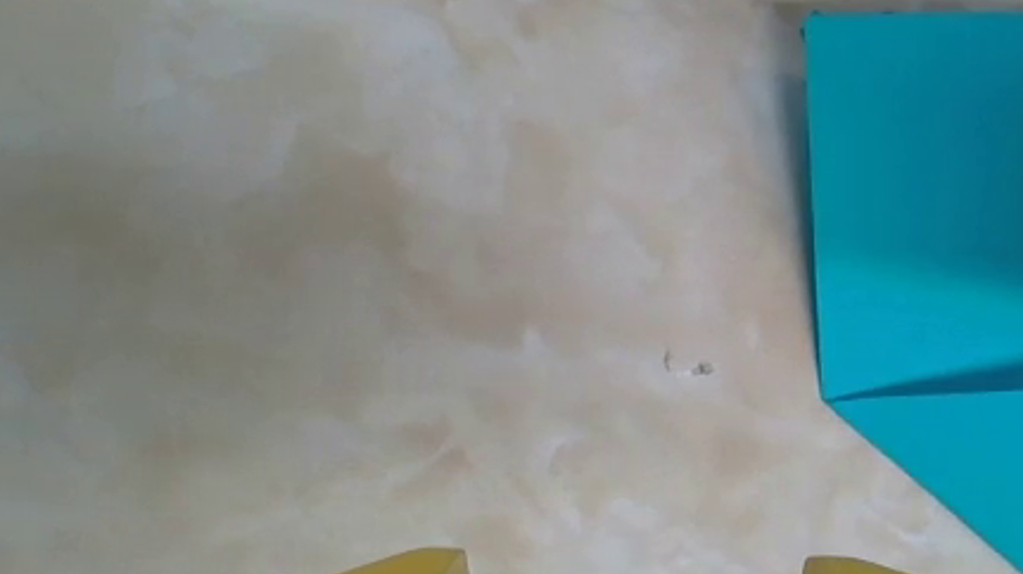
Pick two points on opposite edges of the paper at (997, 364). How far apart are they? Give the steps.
Real size ≈ 15.2 cm
Opposite edges: (985, 14), (1004, 557)
Size in the image = √((1004 − 985)² + (557 − 14)²) = 543 px
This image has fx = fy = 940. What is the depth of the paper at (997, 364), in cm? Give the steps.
Depth = focal length × real size / size in the image = 940 × 15.2 / 543 = 26.3 cm
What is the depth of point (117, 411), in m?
0.18
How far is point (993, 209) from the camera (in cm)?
25.9
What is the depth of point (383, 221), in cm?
20.3
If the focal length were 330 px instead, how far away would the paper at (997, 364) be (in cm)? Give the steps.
Depth = focal length × real size / size in the image = 330 × 15.2 / 543 = 9.2 cm
